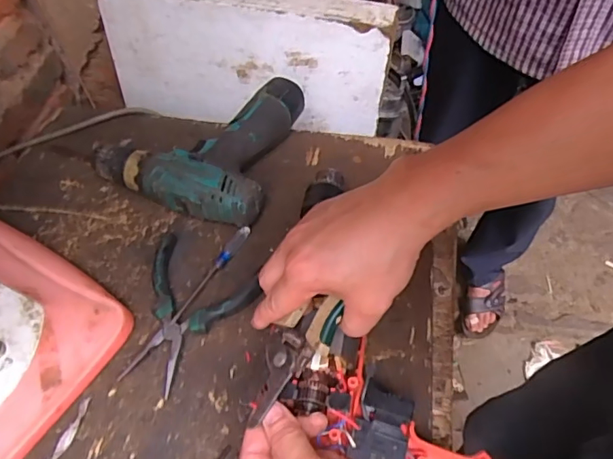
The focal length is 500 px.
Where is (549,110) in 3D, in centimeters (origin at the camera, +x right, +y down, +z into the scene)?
(15.1, -7.4, 31.1)

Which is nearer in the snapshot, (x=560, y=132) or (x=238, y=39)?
(x=560, y=132)

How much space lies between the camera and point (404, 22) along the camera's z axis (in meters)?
1.65

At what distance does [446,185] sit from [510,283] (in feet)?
3.83

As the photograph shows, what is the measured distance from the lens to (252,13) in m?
0.57

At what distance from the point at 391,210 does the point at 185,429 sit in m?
0.25

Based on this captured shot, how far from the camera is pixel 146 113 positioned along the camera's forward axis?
624 mm

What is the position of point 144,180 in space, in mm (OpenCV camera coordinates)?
(-165, -50, 508)

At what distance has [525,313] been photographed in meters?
1.33

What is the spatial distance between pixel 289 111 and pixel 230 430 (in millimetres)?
345

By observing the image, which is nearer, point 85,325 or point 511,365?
point 85,325

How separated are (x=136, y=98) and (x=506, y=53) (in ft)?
1.77

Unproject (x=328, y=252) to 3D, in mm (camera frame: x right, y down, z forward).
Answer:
(14, 15, 317)

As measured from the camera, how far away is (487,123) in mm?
325

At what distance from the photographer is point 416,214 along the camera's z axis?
1.015 feet

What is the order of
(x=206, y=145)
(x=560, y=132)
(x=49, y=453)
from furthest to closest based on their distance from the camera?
(x=206, y=145) > (x=49, y=453) > (x=560, y=132)

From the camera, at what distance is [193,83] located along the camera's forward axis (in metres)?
0.67

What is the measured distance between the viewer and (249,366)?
437 mm

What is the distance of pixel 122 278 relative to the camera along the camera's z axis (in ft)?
1.60

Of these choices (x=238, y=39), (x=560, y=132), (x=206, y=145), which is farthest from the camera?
(x=238, y=39)

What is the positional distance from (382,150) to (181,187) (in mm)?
235

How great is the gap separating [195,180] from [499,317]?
1.05 metres

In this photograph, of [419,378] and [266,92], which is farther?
[266,92]
